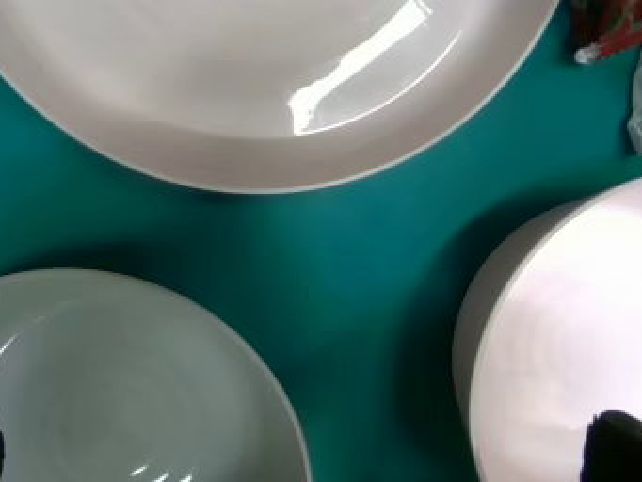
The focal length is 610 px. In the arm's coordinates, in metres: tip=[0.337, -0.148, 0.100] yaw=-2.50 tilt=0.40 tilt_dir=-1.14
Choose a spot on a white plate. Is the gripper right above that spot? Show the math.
White plate: at (258, 31)
Going straight down, the gripper lands at: (263, 305)
Offset right in the picture ≈ -0.003 m
Offset up in the picture ≈ 0.086 m
Picture right, in the arm's axes = (cos(yaw), sin(yaw)) = (cos(-2.50), sin(-2.50)) = (-0.801, -0.598)
Picture up, in the arm's axes = (-sin(yaw), cos(yaw)) = (0.598, -0.801)
Move = offset right · picture right + offset up · picture up = -0.003 · (-0.801, -0.598) + 0.086 · (0.598, -0.801) = (0.054, -0.067) m
New position = tip + move = (0.337, -0.148) + (0.054, -0.067) = (0.391, -0.215) m
Distance to move = √(0.054² + (-0.067)²) = 0.086 m
Lined up (within 0.02 m)? 0.086 ≥ 0.02, so no
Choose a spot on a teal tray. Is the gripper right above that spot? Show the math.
Teal tray: at (334, 268)
Going straight down, the gripper lands at: (263, 305)
Offset right in the picture ≈ 0.022 m
Offset up in the picture ≈ 0.012 m
Picture right, in the arm's axes = (cos(yaw), sin(yaw)) = (cos(-2.50), sin(-2.50)) = (-0.801, -0.598)
Picture up, in the arm's axes = (-sin(yaw), cos(yaw)) = (0.598, -0.801)
Move = offset right · picture right + offset up · picture up = 0.022 · (-0.801, -0.598) + 0.012 · (0.598, -0.801) = (-0.010, -0.023) m
New position = tip + move = (0.337, -0.148) + (-0.010, -0.023) = (0.327, -0.171) m
Distance to move = √((-0.010)² + (-0.023)²) = 0.025 m
Lined up (within 0.02 m)? 0.025 ≥ 0.02, so no
